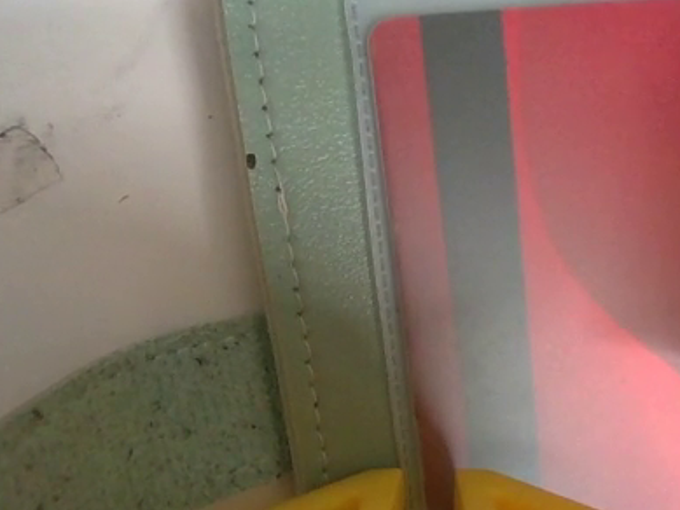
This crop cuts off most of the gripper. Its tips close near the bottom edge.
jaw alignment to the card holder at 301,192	Left 1.5 centimetres, up 4.3 centimetres.
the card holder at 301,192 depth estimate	7.9 centimetres.
